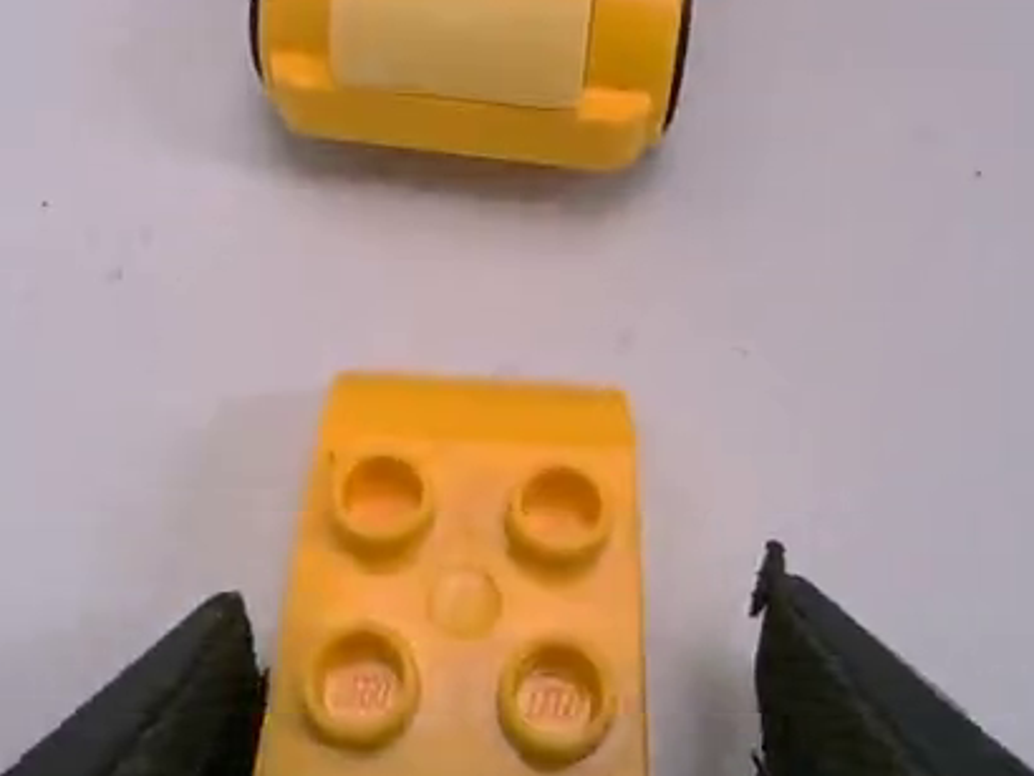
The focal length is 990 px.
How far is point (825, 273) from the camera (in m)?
0.139
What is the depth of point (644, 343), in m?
0.130
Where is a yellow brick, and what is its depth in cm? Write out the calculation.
Location: (460, 696)
Endpoints: (283, 624), (641, 624)
Size in pixels = 641 - 283 = 358 px
Physical size ≈ 3.1 cm
Distance = focal length × physical size / size in pixels = 990 × 3.1 / 358 = 8.6 cm
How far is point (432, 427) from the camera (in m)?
0.097
